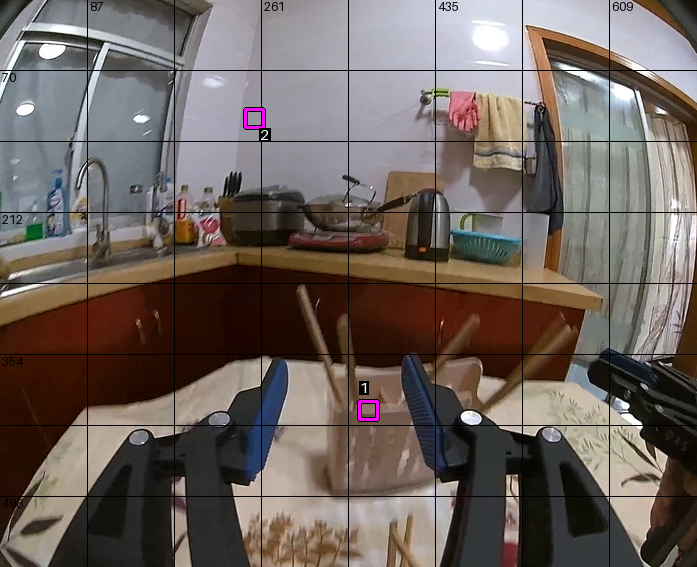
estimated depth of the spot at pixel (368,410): 9 inches
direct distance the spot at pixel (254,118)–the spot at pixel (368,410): 69 inches
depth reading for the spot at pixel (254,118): 57 inches
